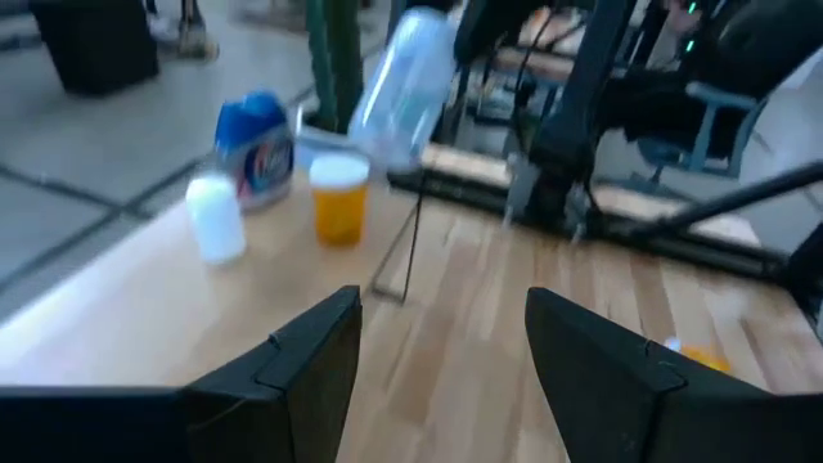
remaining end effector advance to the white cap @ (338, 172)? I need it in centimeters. About 21.7 centimeters along the axis.
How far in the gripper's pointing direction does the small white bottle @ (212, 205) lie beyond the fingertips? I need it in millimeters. The small white bottle @ (212, 205): 178 millimeters.
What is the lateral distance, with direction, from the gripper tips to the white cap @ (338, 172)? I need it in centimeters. From here, 6.8 centimeters left.
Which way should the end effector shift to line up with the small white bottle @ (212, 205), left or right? Left for the small white bottle @ (212, 205).
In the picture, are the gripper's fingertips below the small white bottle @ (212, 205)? Yes.
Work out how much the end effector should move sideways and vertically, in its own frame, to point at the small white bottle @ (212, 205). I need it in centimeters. Move 14.9 centimeters left and 2.3 centimeters down.
